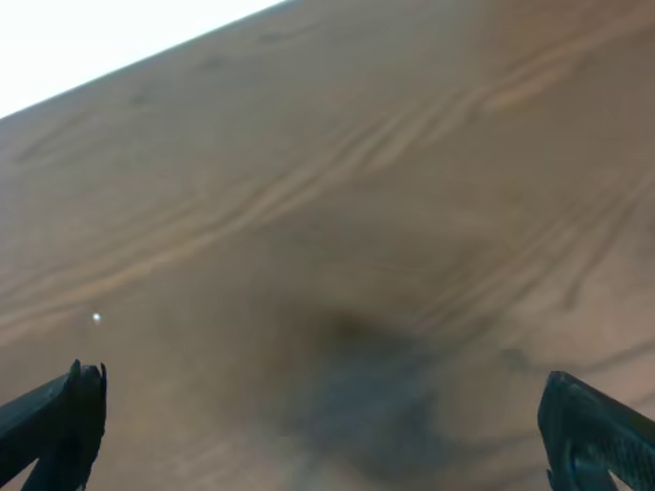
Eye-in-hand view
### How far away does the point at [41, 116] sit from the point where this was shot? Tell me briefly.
0.524 meters.

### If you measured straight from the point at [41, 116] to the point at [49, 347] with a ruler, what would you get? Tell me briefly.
About 0.337 meters, straight-line.

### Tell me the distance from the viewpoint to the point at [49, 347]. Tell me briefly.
Approximately 0.322 meters.

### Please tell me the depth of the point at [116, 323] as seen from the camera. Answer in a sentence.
It's roughly 0.324 meters from the lens.

